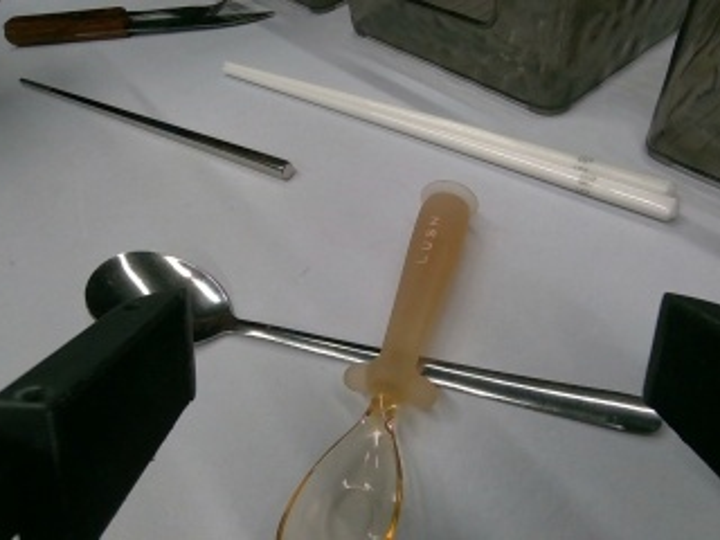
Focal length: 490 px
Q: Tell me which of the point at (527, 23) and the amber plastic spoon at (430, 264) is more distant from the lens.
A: the point at (527, 23)
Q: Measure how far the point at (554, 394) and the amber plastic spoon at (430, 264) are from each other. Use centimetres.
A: 5.5cm
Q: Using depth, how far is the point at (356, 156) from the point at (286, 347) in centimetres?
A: 9.9cm
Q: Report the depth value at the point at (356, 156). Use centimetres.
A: 22.0cm
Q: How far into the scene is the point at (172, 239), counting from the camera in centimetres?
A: 20.6cm
